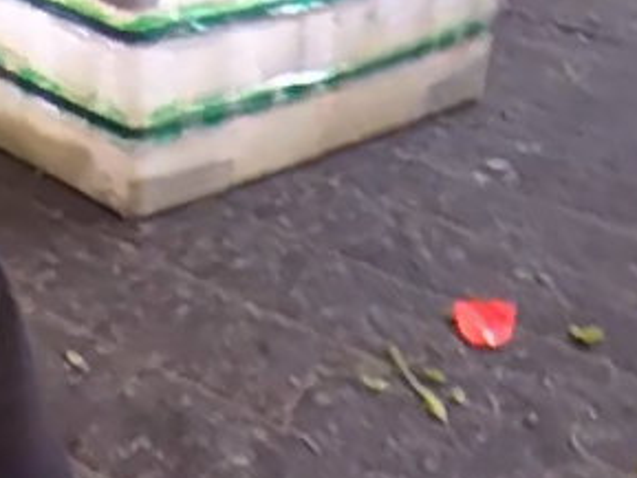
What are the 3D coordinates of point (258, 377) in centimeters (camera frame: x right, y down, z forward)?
(-5.2, 12.3, 115.6)

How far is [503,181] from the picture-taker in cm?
153.4

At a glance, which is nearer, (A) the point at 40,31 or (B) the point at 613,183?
(A) the point at 40,31

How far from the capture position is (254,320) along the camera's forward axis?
1246 mm

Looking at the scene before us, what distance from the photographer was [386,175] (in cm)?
155.5

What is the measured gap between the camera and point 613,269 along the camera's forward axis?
1.327 m

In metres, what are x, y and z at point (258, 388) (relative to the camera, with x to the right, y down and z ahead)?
(-0.051, 0.131, 1.139)

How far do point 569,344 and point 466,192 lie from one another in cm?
32.4

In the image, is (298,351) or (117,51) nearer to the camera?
(298,351)

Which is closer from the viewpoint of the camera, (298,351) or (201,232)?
(298,351)

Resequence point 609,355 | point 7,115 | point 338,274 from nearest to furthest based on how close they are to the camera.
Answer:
point 609,355, point 338,274, point 7,115

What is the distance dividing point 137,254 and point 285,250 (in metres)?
0.153

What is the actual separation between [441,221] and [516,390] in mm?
342

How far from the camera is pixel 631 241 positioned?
1.448 metres

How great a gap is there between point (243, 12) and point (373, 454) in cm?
57.7

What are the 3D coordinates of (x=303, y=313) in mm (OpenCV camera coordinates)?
(-14, 72, 1244)

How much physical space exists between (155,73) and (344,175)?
30.6 centimetres

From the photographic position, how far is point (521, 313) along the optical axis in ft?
4.192

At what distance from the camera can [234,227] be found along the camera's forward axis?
1.403 m

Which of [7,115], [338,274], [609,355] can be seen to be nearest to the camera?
[609,355]

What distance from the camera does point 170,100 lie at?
1.324 meters

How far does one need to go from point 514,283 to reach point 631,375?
0.661 feet

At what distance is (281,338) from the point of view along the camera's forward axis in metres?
1.219
